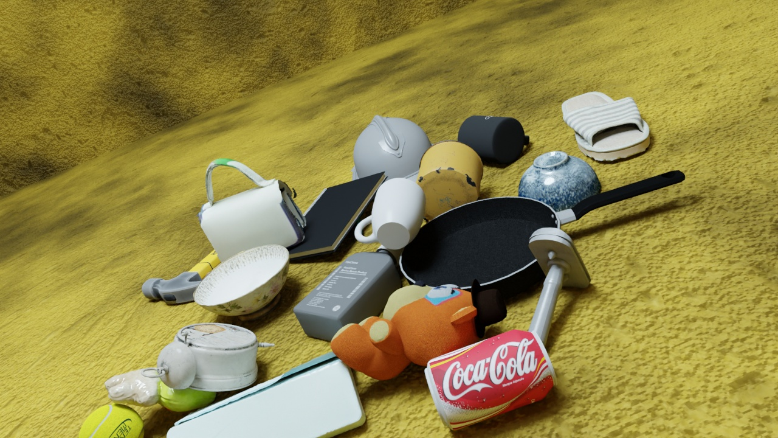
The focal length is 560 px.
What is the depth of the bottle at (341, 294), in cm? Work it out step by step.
Opposite edges: (310, 337), (397, 255)
True size parallel to the image plane ≈ 15.7 cm
Apparent size = √((397 - 310)² + (337 - 255)²) = 120 px
Distance = focal length × true size / apparent size = 560 × 15.7 / 120 = 73.3 cm
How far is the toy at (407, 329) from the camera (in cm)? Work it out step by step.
Opposite edges: (342, 361), (497, 289)
True size parallel to the image plane ≈ 17.5 cm
Apparent size = √((497 - 342)² + (361 - 289)²) = 171 px
Distance = focal length × true size / apparent size = 560 × 17.5 / 171 = 57.3 cm
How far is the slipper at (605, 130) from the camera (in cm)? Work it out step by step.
Opposite edges: (566, 124), (647, 124)
True size parallel to the image plane ≈ 13.5 cm
Apparent size = 647 - 566 = 81 px
Distance = focal length × true size / apparent size = 560 × 13.5 / 81 = 93.3 cm
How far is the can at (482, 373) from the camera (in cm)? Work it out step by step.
Opposite edges: (432, 398), (548, 356)
True size parallel to the image plane ≈ 11.0 cm
Apparent size = √((548 - 432)² + (398 - 356)²) = 123 px
Distance = focal length × true size / apparent size = 560 × 11.0 / 123 = 50.1 cm
